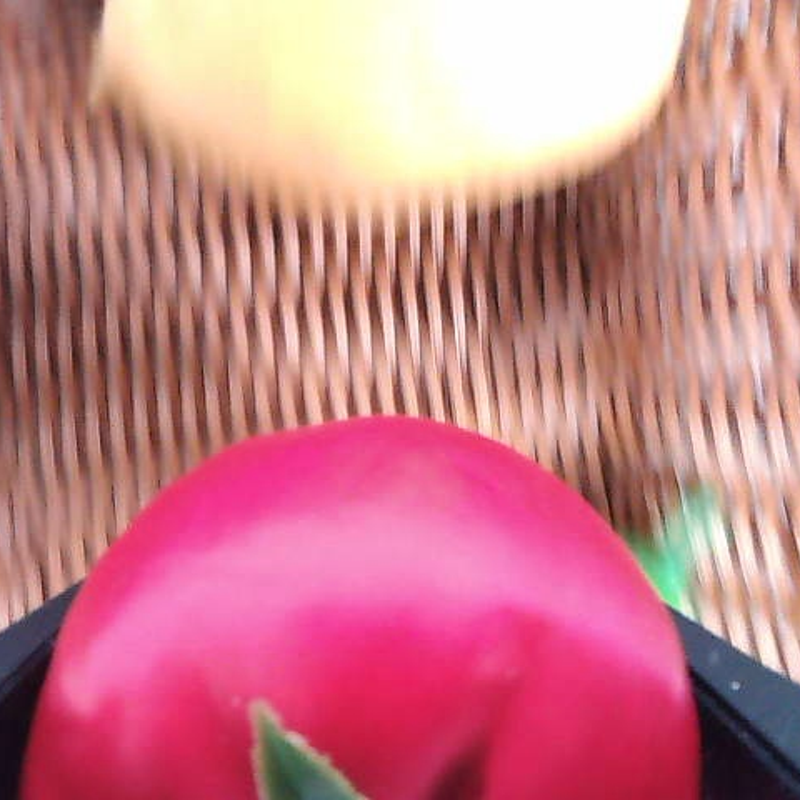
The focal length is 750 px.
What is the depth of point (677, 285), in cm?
14.5
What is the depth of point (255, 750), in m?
0.066
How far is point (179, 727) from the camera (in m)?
0.067
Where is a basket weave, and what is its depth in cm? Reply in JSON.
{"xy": [50, 315], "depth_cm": 16.6}
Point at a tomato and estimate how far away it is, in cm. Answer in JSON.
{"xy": [389, 579], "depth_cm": 7.0}
